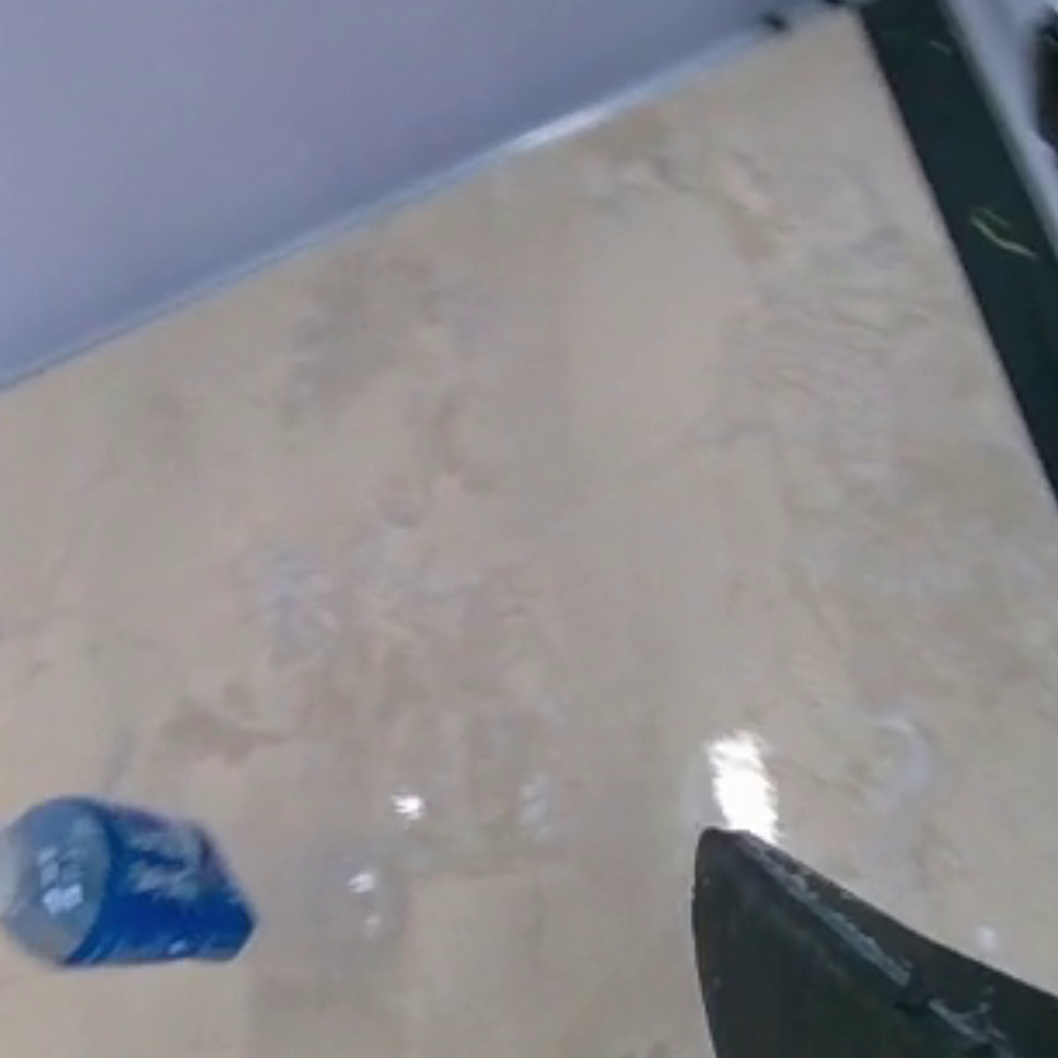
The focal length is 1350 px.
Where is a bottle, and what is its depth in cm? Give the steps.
Pixel: (91, 883)
Opposite edges: (88, 800), (88, 962)
Span in the image = 962 - 800 = 162 px
True span ~ 5.4 cm
Depth = focal length * true span / span in the image = 1350 * 5.4 / 162 = 45.0 cm
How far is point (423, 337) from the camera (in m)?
0.71
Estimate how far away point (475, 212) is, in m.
0.73
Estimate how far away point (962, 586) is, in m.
0.52
